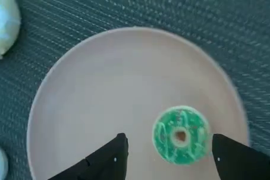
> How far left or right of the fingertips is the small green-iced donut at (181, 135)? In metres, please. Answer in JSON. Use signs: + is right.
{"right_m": 0.014}
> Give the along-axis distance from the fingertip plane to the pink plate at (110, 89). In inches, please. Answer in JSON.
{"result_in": 3.5}
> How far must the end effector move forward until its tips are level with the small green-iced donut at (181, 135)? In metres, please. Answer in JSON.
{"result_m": 0.048}
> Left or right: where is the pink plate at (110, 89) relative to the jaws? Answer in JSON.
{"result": "left"}
